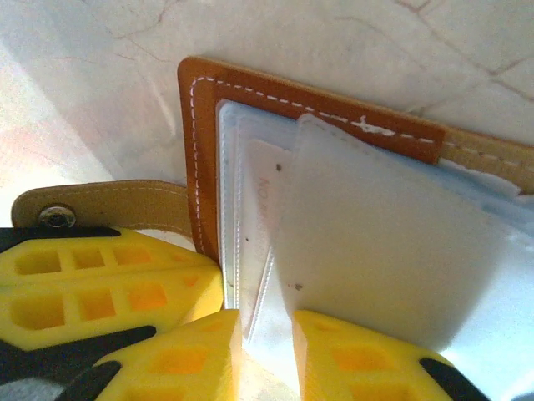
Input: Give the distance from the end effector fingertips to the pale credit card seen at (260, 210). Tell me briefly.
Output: Estimated at 4 cm.
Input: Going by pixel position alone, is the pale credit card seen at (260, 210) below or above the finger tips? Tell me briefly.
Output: The pale credit card seen at (260, 210) appears above the finger tips in the camera image.
